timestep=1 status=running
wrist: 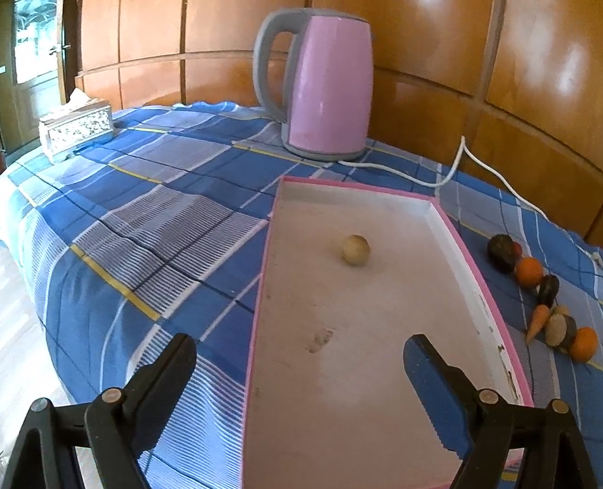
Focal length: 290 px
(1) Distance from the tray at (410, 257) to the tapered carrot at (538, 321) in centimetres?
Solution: 16.6
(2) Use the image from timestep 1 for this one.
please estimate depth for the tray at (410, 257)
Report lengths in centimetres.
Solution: 27.6
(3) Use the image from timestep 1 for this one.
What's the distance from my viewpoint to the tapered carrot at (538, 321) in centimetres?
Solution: 21.5
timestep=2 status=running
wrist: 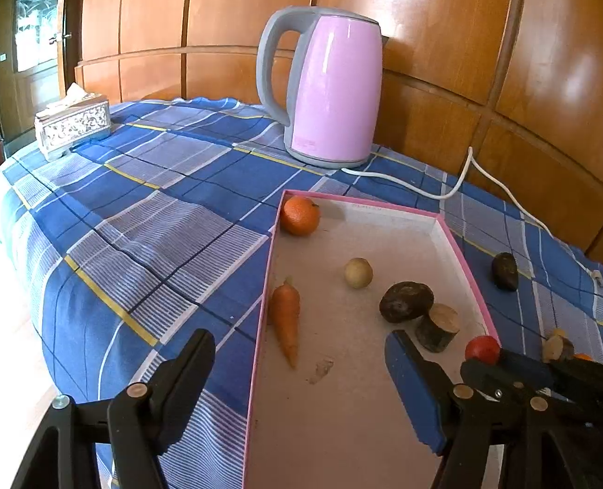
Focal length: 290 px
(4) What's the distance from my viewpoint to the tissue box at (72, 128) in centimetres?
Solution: 40.8
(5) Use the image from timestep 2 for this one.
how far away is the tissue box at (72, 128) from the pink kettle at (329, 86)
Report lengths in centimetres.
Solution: 51.1
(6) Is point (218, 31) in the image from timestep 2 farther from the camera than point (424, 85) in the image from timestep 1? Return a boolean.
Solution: true
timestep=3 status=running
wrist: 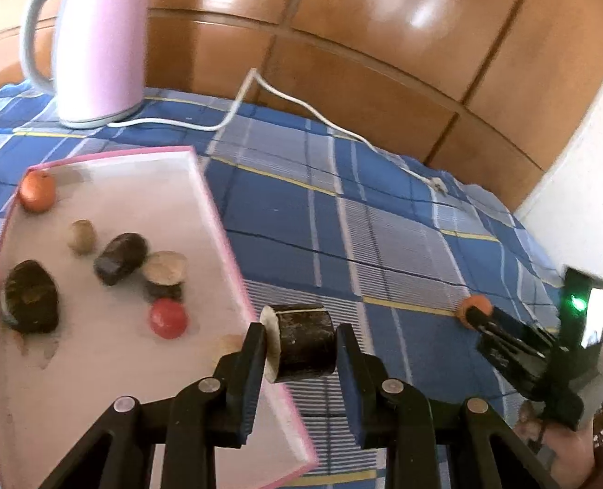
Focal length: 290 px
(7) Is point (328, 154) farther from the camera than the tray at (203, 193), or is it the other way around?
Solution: point (328, 154)
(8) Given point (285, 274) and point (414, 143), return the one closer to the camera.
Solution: point (285, 274)
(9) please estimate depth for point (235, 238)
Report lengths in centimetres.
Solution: 25.6
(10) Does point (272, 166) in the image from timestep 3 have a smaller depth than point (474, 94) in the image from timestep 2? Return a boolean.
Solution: true
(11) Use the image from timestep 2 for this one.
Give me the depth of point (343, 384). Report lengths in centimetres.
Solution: 18.1
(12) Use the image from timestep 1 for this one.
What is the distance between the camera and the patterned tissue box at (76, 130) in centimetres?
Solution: 43.0
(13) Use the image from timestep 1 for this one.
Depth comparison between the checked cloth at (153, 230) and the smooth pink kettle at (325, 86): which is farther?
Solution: smooth pink kettle
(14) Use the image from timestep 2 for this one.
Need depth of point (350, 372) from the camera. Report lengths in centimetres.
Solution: 18.8
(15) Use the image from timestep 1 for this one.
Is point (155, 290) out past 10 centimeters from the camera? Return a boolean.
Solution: true
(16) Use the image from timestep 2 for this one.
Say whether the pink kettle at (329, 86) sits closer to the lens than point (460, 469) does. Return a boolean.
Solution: false
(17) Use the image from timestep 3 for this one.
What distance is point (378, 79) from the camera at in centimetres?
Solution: 46.2
